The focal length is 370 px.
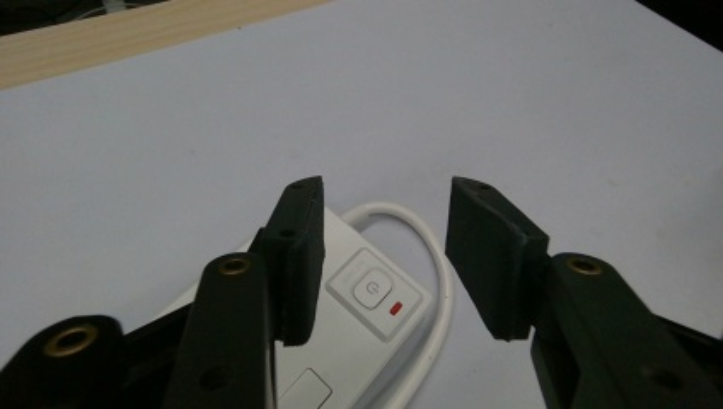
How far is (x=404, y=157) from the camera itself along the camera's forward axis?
248 mm

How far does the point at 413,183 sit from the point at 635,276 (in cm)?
14.1

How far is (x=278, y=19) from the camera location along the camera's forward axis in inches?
12.65

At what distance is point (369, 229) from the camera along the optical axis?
0.703ft

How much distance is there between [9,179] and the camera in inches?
8.48

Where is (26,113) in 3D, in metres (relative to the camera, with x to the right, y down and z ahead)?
(-0.222, -0.061, 0.243)

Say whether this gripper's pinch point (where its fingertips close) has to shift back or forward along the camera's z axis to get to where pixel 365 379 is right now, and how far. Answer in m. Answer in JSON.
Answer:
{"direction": "forward", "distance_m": 0.041}

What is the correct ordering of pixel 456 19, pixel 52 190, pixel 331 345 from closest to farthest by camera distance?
pixel 331 345 → pixel 52 190 → pixel 456 19

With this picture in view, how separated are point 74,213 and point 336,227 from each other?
5.96 inches

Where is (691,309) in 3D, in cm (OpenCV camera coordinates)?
(18.7, 5.9, 20.9)

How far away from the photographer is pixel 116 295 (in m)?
0.186

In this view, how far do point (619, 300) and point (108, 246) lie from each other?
22.7 centimetres

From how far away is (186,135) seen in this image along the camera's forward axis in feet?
0.801

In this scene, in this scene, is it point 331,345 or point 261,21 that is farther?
point 261,21

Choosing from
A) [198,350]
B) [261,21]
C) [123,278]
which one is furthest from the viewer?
[261,21]

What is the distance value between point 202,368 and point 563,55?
1.252 ft

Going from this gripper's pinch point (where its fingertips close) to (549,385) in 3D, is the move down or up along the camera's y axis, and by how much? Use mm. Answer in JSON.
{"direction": "down", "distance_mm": 32}

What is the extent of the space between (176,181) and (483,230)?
0.645 feet

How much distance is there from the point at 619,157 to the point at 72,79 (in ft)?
1.311

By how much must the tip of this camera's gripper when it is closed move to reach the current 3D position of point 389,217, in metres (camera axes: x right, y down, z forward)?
(0.007, 0.005, 0.110)

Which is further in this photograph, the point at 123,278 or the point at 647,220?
the point at 647,220

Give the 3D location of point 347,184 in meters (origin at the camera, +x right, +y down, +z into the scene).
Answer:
(-0.009, -0.013, 0.232)

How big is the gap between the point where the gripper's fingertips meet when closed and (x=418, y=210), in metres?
0.117

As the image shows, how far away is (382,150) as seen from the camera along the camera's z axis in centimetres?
25.0

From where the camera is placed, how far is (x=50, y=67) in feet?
0.952

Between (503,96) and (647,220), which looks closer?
(647,220)

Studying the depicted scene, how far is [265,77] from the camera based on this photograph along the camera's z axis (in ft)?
0.920
